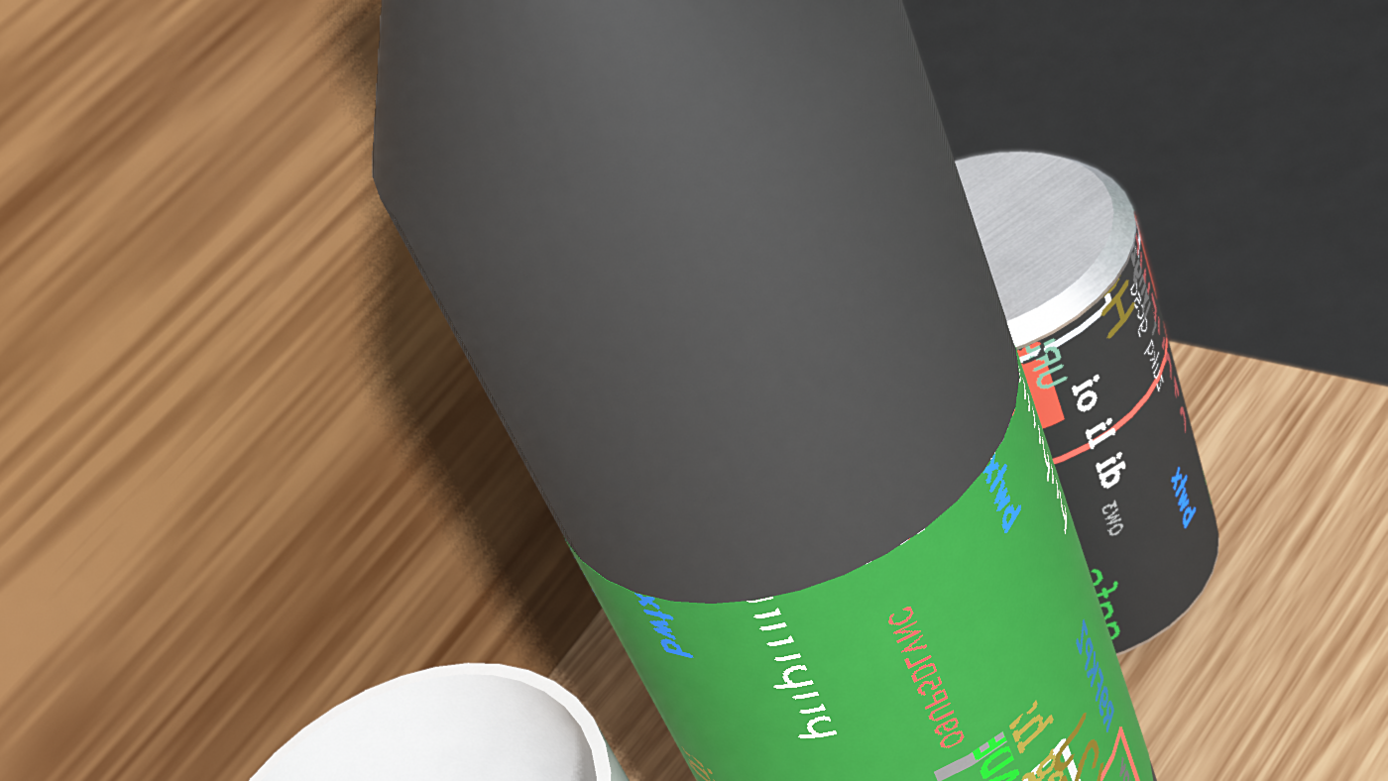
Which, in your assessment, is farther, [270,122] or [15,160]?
[270,122]

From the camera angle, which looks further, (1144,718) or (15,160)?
(1144,718)

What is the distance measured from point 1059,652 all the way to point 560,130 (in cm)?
14.7

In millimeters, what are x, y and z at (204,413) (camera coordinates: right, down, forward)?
(-111, 5, 465)

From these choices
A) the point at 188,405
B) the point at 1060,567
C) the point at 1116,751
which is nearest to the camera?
the point at 1060,567

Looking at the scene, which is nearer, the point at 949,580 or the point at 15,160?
the point at 949,580

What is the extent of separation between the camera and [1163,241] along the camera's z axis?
209.5cm

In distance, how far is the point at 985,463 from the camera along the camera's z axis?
343 mm

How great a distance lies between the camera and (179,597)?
468 mm

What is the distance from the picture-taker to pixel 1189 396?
0.57 meters

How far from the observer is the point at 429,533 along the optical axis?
526 millimetres

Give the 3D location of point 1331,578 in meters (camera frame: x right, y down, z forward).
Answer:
(0.156, 0.046, 0.502)

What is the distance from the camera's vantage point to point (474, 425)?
20.99 inches

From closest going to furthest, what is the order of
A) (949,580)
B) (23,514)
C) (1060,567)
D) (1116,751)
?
(949,580) < (1060,567) < (1116,751) < (23,514)

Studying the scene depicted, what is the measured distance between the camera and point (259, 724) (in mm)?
492

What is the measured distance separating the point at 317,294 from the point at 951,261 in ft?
0.67

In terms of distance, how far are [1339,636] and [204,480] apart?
0.27 metres

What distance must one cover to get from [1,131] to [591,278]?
0.17m

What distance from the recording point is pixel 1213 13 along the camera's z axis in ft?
7.78

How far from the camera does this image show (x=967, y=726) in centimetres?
36.4

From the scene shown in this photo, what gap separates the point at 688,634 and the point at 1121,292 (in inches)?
5.95

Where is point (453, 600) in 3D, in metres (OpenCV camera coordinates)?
(-0.063, 0.055, 0.537)

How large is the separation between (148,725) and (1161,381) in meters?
0.24
